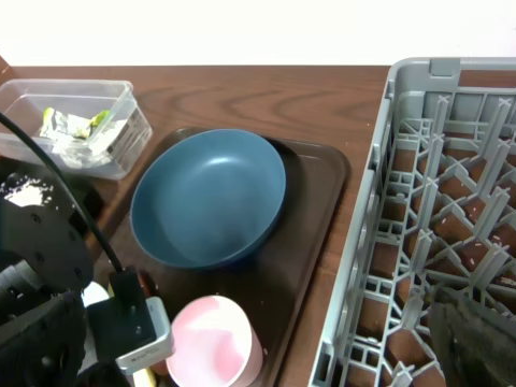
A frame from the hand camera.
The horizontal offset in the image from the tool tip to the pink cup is 2.8 cm to the left.
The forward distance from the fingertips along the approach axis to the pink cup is 12.7 cm.
